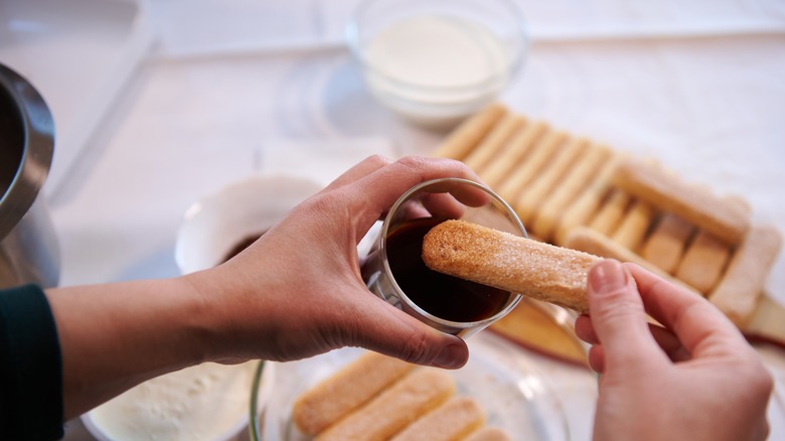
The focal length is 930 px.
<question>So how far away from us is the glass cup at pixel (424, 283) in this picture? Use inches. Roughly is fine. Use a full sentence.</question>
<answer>From the lens, the glass cup at pixel (424, 283) is about 18 inches away.</answer>
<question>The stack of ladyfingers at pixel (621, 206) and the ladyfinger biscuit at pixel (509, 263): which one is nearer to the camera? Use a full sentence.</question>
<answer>Of the stack of ladyfingers at pixel (621, 206) and the ladyfinger biscuit at pixel (509, 263), nearest the camera position is the ladyfinger biscuit.</answer>
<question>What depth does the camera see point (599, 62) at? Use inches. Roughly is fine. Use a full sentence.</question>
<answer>As far as I can tell, point (599, 62) is 31 inches from the camera.</answer>
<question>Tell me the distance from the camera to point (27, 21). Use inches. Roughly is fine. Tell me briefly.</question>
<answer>The range from the camera to point (27, 21) is 29 inches.</answer>
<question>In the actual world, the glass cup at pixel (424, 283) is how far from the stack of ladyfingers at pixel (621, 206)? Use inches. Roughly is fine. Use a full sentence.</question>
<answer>The actual distance between the glass cup at pixel (424, 283) and the stack of ladyfingers at pixel (621, 206) is close to 9 inches.</answer>
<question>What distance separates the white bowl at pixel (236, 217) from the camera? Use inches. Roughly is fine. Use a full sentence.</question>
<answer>Relative to the camera, the white bowl at pixel (236, 217) sits at a depth of 24 inches.</answer>
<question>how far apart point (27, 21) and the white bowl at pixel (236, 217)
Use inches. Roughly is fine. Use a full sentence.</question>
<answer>The distance of point (27, 21) from the white bowl at pixel (236, 217) is about 10 inches.</answer>
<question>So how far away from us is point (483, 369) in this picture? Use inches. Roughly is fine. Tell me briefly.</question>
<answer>Looking through the camera, point (483, 369) is about 23 inches away.</answer>
